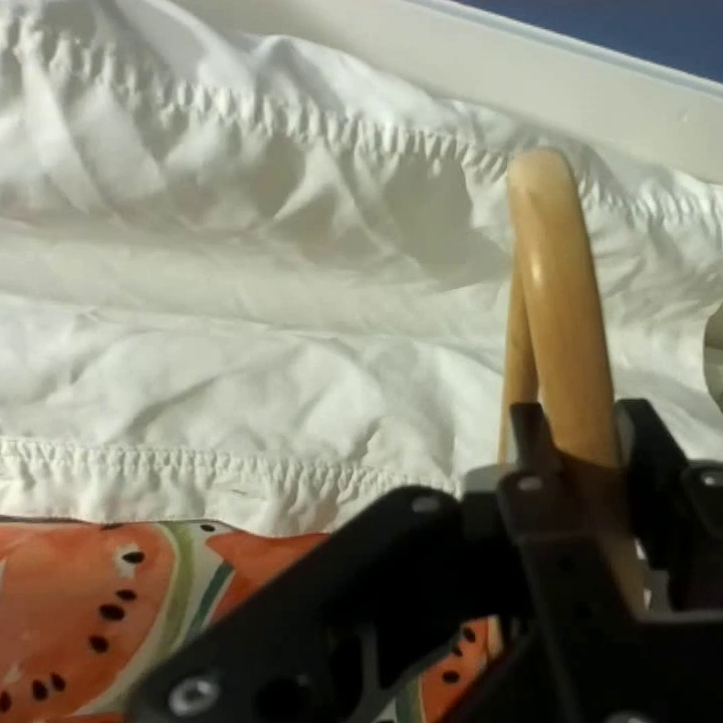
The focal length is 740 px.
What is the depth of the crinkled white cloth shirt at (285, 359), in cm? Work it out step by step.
Real span ≈ 16.8 cm
Opposite edges: (285, 37), (285, 533)
Apparent span = 533 − 37 = 496 px
Distance from the camera = focal length × real span / apparent span = 740 × 16.8 / 496 = 25.1 cm
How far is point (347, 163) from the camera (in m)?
0.248
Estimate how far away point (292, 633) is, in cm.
8.9
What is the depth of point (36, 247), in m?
0.261
